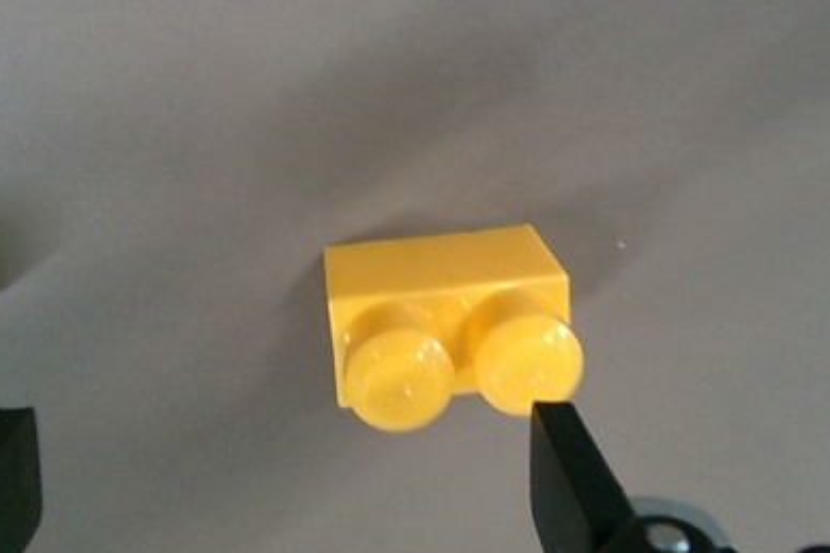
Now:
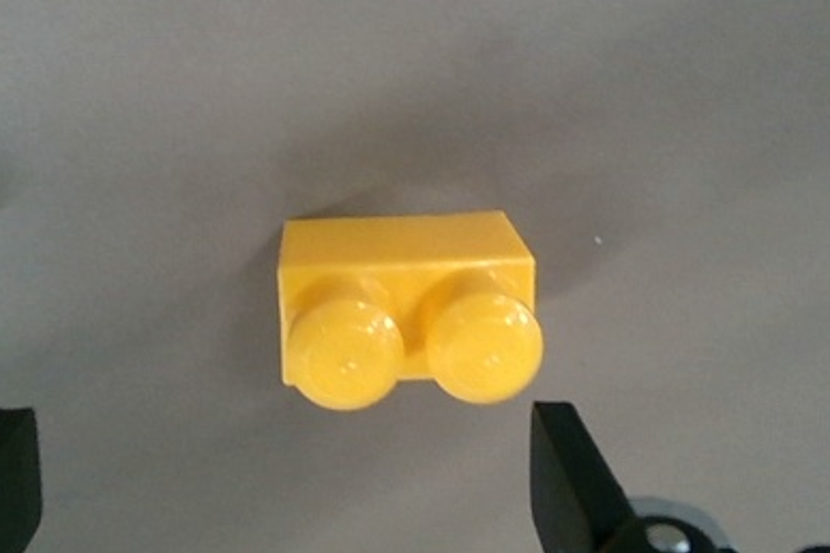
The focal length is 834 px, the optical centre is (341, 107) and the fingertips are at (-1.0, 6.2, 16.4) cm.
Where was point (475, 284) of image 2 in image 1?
[514, 304]
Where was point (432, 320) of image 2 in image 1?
[477, 342]
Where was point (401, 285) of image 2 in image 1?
[445, 309]
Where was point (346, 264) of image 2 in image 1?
[391, 293]
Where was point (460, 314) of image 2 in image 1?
[503, 335]
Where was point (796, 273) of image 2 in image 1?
[808, 259]
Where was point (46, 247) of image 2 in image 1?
[97, 286]
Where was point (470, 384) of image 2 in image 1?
[517, 400]
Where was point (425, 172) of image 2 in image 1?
[453, 189]
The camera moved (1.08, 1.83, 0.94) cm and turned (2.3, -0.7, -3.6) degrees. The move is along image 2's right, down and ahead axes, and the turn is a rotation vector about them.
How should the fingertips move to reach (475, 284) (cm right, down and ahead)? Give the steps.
Match in image 1: (514, 304)
Lens distortion: small
With the camera's turn undone = (514, 304) rotated by (-2.3, 0.7, 3.6) degrees = (513, 351)
Shift in y = 351 - 284 = 67 px
Pixels from centre = 351 - 107 = 244 px
Depth = (focal length · move down - pixels from centre · move ahead) / shift = (834 · 1.83 - 244 · 0.94) / 67 = (1526.22 - 229.36) / 67 = 1296.86 / 67 = 19.4 cm
Right of the camera = (x - centre x) · depth / focal length = (475 - 341) · 19.4 / 834 = 3.1 cm
Down from the camera = (y - centre y) · depth / focal length = (284 - 107) · 19.4 / 834 = 4.1 cm
Offset = (right, down, depth) - fingertips = (3.1, 4.1, 19.4) - (-1.0, 6.2, 16.4) = (4.1, -2.1, 3.0) cm
Between the fingers? no
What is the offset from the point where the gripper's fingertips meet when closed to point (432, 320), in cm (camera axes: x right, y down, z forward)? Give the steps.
Match in image 1: (477, 342)
Lens distortion: small
With the camera's turn undone = (477, 342) rotated by (-2.3, 0.7, 3.6) degrees = (473, 388)
Shift in y = 388 - 320 = 68 px
Pixels from centre = 388 - 107 = 281 px
Depth = (focal length · move down - pixels from centre · move ahead) / shift = (834 · 1.83 - 281 · 0.94) / 68 = (1526.22 - 264.14) / 68 = 1262.08 / 68 = 18.6 cm
Right of the camera = (x - centre x) · depth / focal length = (432 - 341) · 18.6 / 834 = 2.0 cm
Down from the camera = (y - centre y) · depth / focal length = (320 - 107) · 18.6 / 834 = 4.8 cm
Offset = (right, down, depth) - fingertips = (2.0, 4.8, 18.6) - (-1.0, 6.2, 16.4) = (3.0, -1.4, 2.2) cm
Between the fingers? no
